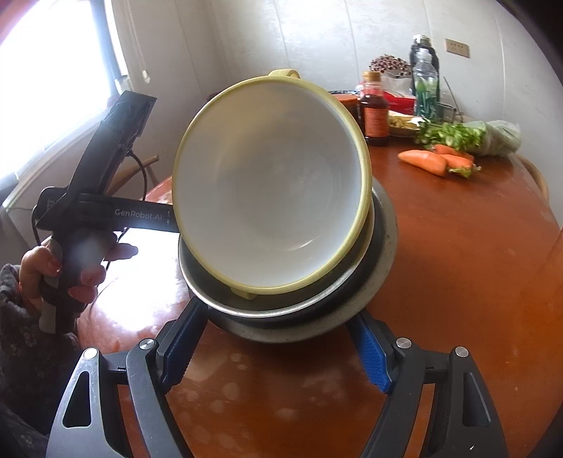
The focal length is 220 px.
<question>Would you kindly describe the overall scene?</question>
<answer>A pale bowl with a yellow rim is tilted up above a shiny reddish-brown table, with other round dishes behind it. Carrots, leafy greens and some bottles sit towards the far end of the table. A black handheld device is held by a person on the left, and black gripper fingers reach in from the bottom.</answer>
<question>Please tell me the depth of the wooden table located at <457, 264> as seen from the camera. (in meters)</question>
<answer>0.159</answer>
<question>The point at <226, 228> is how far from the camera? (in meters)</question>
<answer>0.122</answer>
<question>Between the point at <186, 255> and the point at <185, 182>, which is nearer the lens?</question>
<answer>point at <185, 182></answer>
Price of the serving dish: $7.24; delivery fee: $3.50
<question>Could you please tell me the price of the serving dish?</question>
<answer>$7.24</answer>
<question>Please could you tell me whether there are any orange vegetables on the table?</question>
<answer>Yes, there are.</answer>
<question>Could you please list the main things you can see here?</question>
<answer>Bowls, bottles, carrots, leafy greens, gripper, table</answer>
